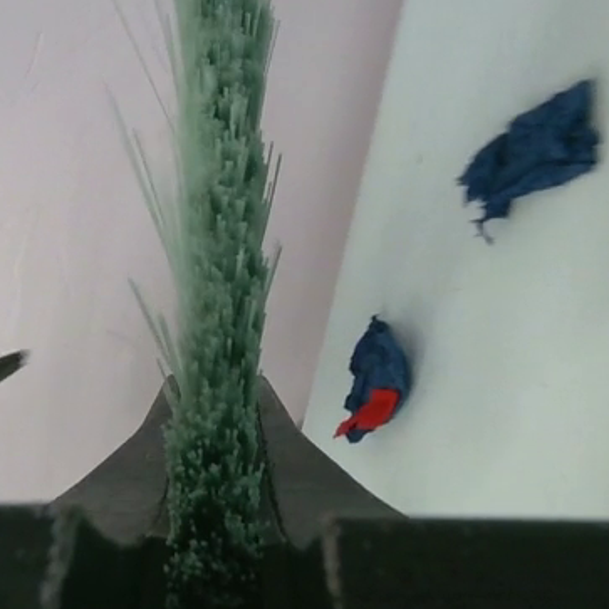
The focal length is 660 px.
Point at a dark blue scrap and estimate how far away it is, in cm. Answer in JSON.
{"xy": [547, 148], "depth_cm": 39.5}
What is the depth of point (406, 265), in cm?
56.6
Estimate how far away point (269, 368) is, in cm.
78.9
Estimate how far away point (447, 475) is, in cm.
47.9
